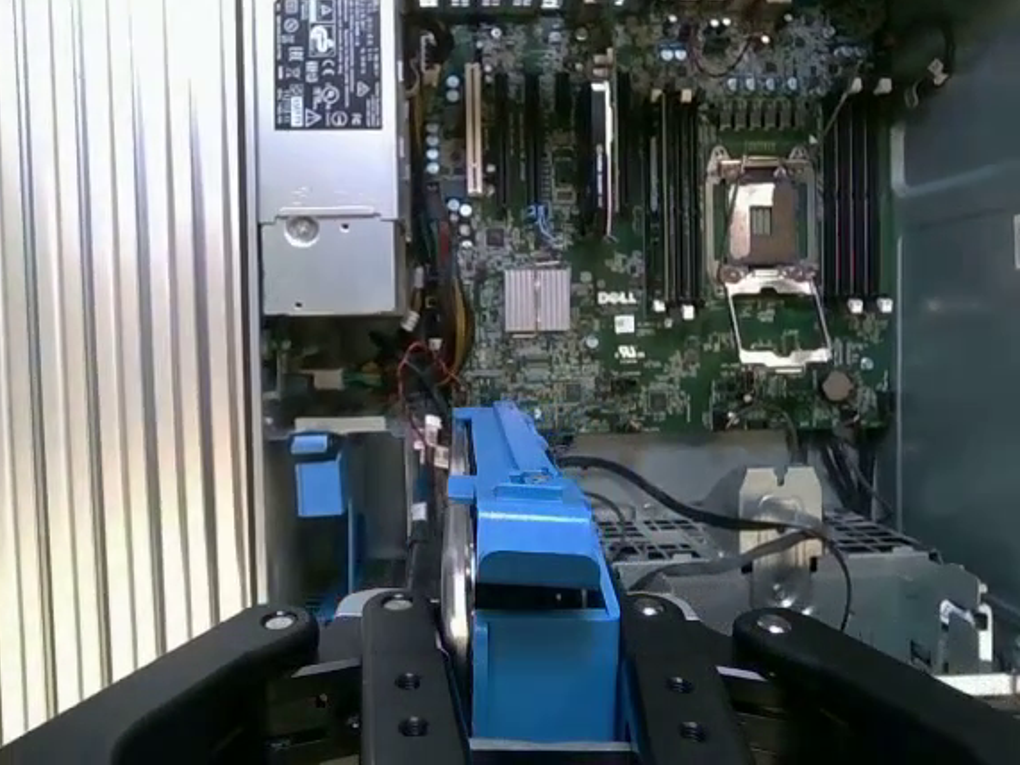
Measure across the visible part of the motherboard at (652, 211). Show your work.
True size ≈ 29.4 cm
Endpoints: (647, 8), (658, 428)
Size in pixels = √((658 − 647)² + (428 − 8)²) = 420 px
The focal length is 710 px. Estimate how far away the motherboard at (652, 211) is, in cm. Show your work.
Depth = focal length × true size / size in pixels = 710 × 29.4 / 420 = 49.7 cm
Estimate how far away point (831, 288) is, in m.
0.495
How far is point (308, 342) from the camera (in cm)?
39.9
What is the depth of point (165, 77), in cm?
51.0
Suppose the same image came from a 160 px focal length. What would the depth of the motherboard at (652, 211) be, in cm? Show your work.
Depth = focal length × true size / size in pixels = 160 × 29.4 / 420 = 11.2 cm
